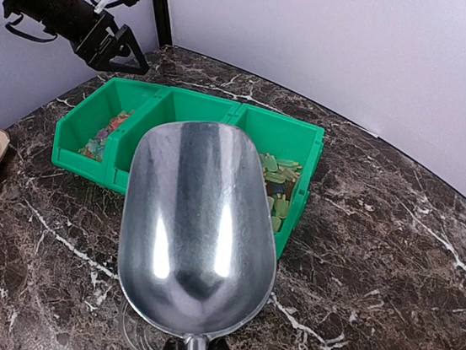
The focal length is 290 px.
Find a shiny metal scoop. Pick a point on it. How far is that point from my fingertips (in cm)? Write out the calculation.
Where the fingertips would meet: pixel (195, 349), depth ≈ 9.4 cm
Shiny metal scoop: pixel (197, 261), depth ≈ 10.4 cm
Forward = object depth - fingertip depth = 10.4 - 9.4 = 1.0 cm
Right of the fingertips ≈ 0.1 cm
Down from the fingertips ≈ -3.0 cm
Distance = √(forward² + right² + down²) = √(1.0² + 0.1² + (-3.0)²) = 3.2 cm
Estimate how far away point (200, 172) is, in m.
0.122
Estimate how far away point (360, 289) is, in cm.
29.2
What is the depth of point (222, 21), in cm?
59.1
